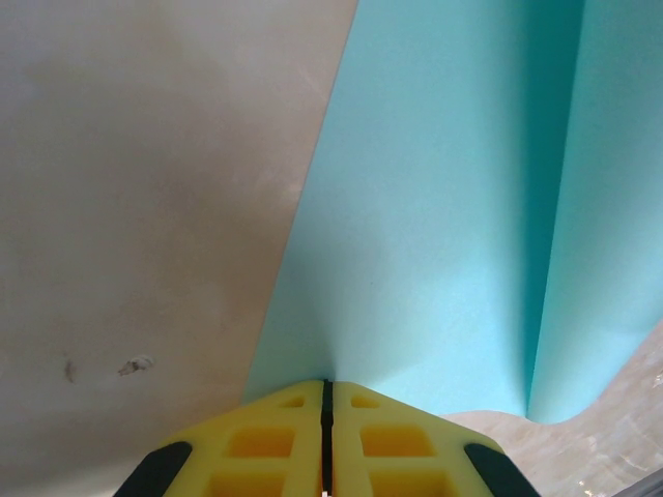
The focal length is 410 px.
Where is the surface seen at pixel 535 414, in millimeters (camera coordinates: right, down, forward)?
(68, 53, 131)

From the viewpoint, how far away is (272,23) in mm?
55

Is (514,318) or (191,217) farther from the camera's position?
(514,318)

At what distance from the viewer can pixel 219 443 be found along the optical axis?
0.064m

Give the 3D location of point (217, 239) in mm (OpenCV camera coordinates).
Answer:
(-18, -2, 66)

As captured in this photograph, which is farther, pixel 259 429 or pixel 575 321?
pixel 575 321

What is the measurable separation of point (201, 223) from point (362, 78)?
0.112 ft

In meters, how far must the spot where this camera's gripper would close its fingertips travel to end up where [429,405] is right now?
0.035

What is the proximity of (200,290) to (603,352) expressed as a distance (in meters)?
0.101

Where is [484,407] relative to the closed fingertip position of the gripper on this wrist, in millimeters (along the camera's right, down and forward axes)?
(49, 14, 32)

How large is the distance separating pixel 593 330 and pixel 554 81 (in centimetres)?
6.0

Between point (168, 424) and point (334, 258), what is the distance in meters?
0.046

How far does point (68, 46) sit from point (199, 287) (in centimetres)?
3.8

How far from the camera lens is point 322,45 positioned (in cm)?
5.9

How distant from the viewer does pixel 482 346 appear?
0.108 metres

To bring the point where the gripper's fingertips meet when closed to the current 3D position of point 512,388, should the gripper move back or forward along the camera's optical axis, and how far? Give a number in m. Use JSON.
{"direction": "forward", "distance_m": 0.032}

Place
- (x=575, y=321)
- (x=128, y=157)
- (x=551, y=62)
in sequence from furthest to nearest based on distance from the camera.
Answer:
(x=575, y=321)
(x=551, y=62)
(x=128, y=157)

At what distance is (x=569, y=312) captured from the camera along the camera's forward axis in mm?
98

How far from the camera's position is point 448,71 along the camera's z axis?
69mm

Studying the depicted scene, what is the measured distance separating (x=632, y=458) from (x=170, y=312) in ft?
0.862

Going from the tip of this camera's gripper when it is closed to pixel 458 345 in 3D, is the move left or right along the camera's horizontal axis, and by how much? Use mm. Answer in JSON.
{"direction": "right", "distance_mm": 33}

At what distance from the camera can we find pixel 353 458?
2.37 inches

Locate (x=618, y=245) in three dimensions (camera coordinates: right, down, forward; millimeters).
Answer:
(60, -1, 83)

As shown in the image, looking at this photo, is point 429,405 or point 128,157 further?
point 429,405

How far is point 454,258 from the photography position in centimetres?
8.9

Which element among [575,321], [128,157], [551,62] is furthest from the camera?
[575,321]

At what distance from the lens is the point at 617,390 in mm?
167
